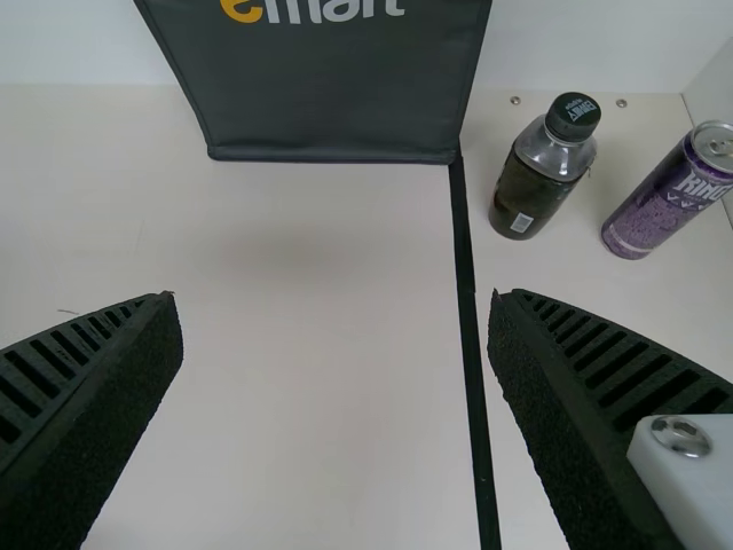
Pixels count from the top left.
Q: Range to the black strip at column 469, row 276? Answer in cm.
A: Roughly 48.1 cm from the viewpoint.
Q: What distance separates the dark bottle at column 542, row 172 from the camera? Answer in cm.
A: Maybe 39.5 cm.
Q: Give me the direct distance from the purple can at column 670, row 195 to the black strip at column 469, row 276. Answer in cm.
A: Just about 19.6 cm.
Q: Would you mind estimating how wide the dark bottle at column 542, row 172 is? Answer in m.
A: Looks like 0.068 m.
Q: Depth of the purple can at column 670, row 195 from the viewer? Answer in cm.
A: Its depth is about 39.6 cm.
